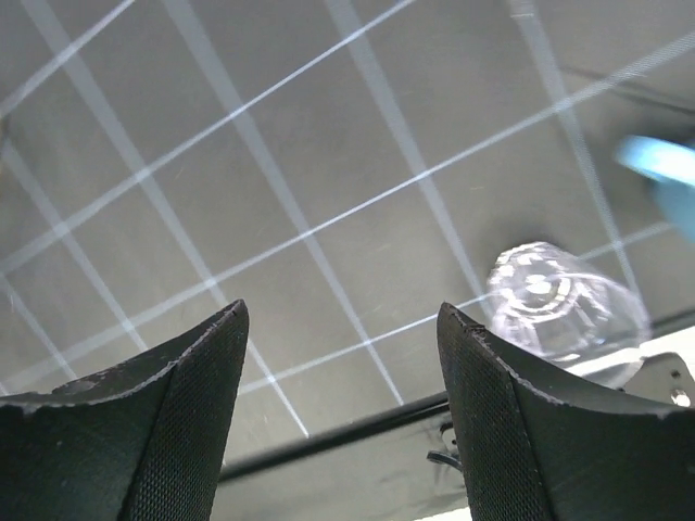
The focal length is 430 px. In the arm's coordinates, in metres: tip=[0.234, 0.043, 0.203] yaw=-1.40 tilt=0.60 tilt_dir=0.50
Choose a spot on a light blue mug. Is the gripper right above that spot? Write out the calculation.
Light blue mug: pixel (665, 162)
Going straight down, the gripper lands at: (400, 209)
Gap right in the image ≈ 0.141 m
Gap up in the image ≈ 0.047 m
Image right, in the arm's axes = (cos(yaw), sin(yaw)) = (cos(-1.40), sin(-1.40)) = (0.170, -0.985)
Image up, in the arm's axes = (-sin(yaw), cos(yaw)) = (0.985, 0.170)
Move = gap right × image right + gap up × image up = 0.141 × (0.170, -0.985) + 0.047 × (0.985, 0.170) = (0.070, -0.131) m
Goal = tip + move = (0.234, 0.043) + (0.070, -0.131) = (0.304, -0.088) m
Length of the move = √(0.070² + (-0.131)²) = 0.149 m
Lined up (within 0.02 m)? 0.149 ≥ 0.02, so no
